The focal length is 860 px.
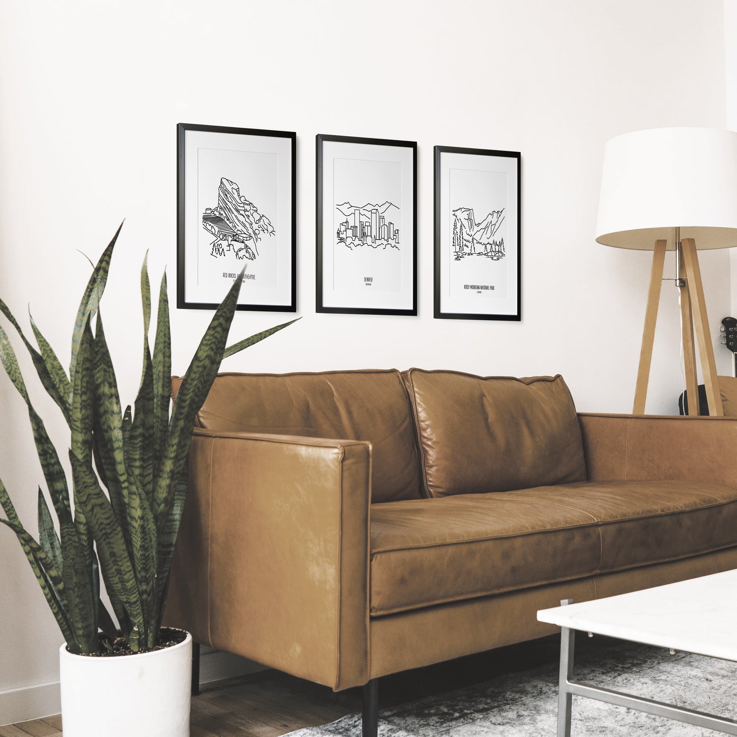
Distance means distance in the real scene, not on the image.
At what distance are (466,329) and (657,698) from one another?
150 centimetres

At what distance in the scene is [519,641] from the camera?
2.07 metres

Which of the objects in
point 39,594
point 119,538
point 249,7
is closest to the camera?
point 119,538

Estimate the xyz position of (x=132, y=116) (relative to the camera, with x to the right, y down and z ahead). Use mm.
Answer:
(-696, -742, 2527)

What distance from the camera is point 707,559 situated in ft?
8.39

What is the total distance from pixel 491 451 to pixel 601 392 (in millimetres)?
1062

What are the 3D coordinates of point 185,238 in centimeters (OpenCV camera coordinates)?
(-56, -40, 264)

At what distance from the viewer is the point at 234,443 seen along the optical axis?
198cm

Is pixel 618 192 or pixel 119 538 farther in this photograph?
pixel 618 192

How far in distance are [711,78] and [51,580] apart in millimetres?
3731

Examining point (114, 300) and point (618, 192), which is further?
point (618, 192)

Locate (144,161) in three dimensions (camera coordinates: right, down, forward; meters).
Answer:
(-0.67, -0.62, 2.55)

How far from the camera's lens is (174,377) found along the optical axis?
238 cm

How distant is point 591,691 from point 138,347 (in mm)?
1643

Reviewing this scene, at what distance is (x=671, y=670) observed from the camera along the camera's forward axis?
2.37 metres

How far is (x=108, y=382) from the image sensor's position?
174 centimetres

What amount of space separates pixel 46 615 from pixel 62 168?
4.03 ft

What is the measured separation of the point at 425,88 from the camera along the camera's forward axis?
10.3 ft

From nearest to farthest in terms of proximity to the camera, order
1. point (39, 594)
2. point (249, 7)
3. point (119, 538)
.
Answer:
point (119, 538) → point (39, 594) → point (249, 7)

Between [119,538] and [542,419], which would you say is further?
[542,419]

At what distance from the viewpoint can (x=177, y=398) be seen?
180cm

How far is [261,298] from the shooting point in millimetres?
2768

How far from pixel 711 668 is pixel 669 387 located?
170 centimetres
